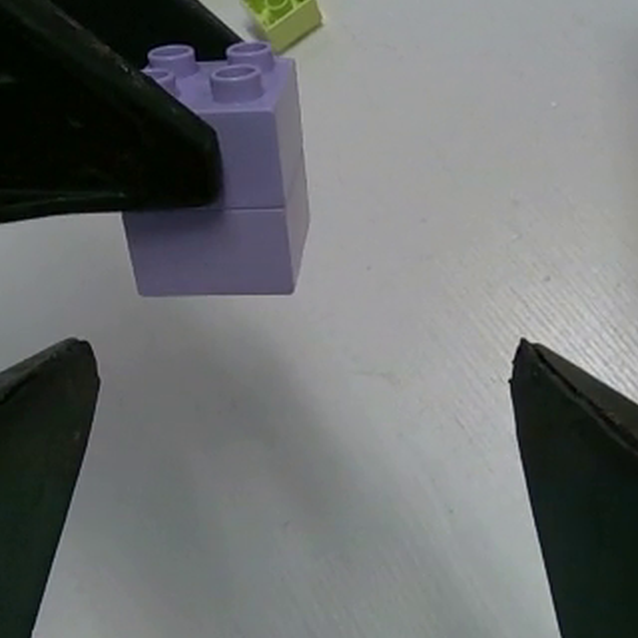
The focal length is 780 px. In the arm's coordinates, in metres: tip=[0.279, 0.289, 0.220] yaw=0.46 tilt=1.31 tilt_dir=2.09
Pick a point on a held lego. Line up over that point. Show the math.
Held lego: pixel (240, 240)
Going straight down, the gripper lands at: (435, 503)
Offset right in the image ≈ -0.009 m
Offset up in the image ≈ 0.021 m
Image right, in the arm's axes = (cos(yaw), sin(yaw)) = (cos(0.46), sin(0.46)) = (0.896, 0.444)
Image up, in the arm's axes = (-sin(yaw), cos(yaw)) = (-0.444, 0.896)
Move = offset right × image right + offset up × image up = -0.009 × (0.896, 0.444) + 0.021 × (-0.444, 0.896) = (-0.017, 0.015) m
Target = tip + move = (0.279, 0.289) + (-0.017, 0.015) = (0.262, 0.304) m
Length of the move = √((-0.017)² + 0.015²) = 0.023 m
Lined up to begin with (within 0.02 m)? 0.023 ≥ 0.02, so no
